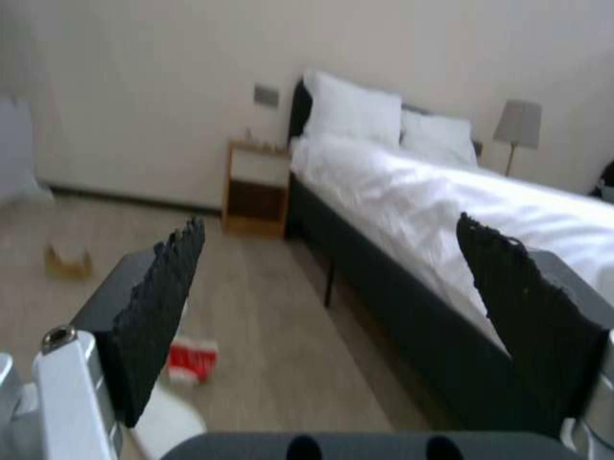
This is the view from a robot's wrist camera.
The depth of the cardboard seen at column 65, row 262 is 4 ft.
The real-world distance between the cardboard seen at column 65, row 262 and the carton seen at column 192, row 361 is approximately 2 ft.
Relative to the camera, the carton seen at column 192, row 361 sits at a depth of 3 ft.
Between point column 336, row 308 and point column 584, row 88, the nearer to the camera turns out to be point column 336, row 308.
